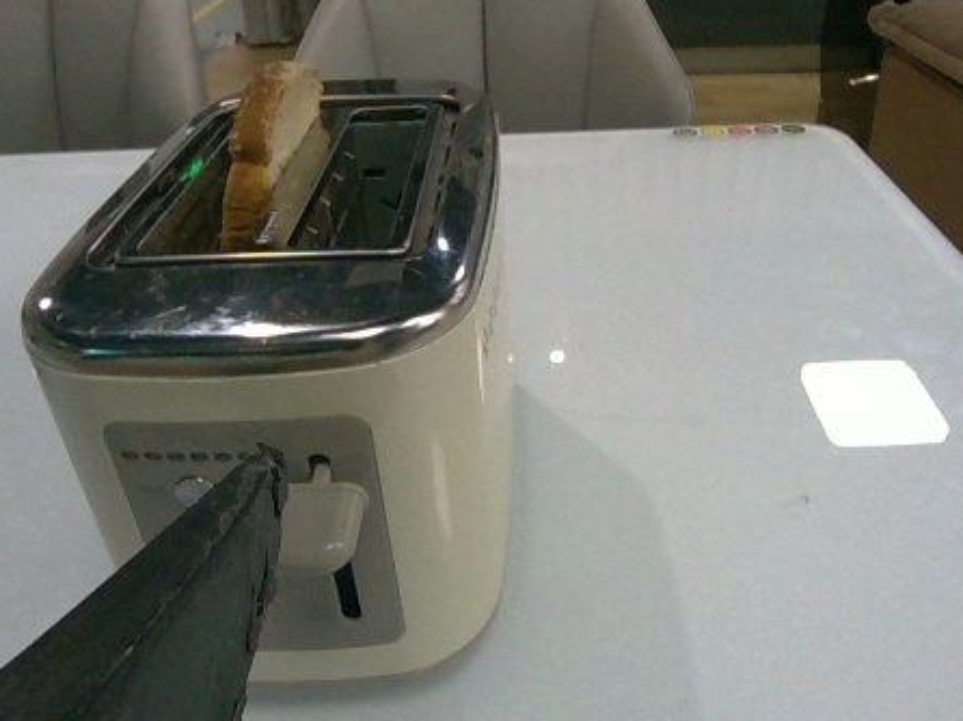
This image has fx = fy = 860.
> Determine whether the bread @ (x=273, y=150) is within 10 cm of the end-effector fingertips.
Nope.
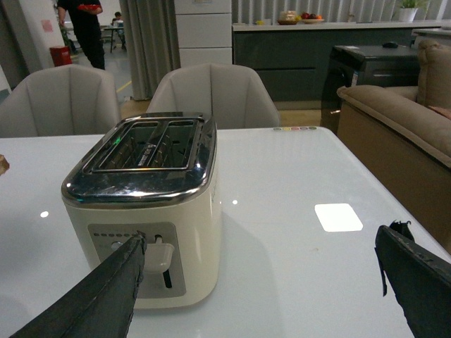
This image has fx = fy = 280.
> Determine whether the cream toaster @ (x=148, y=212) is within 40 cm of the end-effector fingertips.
Yep.
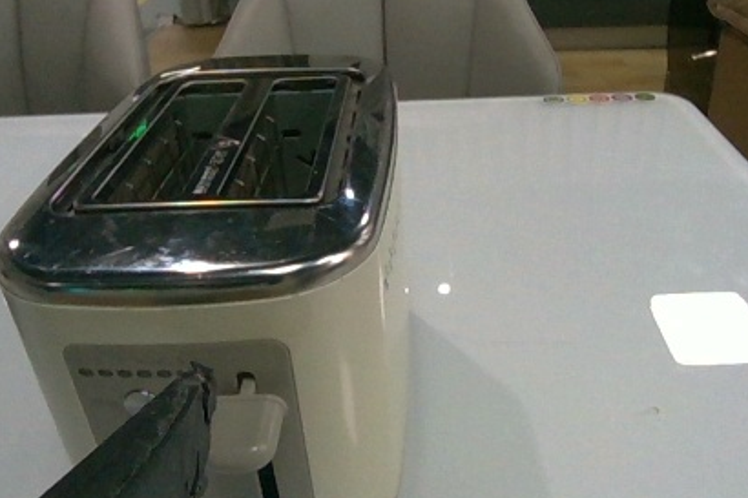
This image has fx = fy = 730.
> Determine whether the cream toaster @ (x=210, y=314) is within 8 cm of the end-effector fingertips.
Nope.
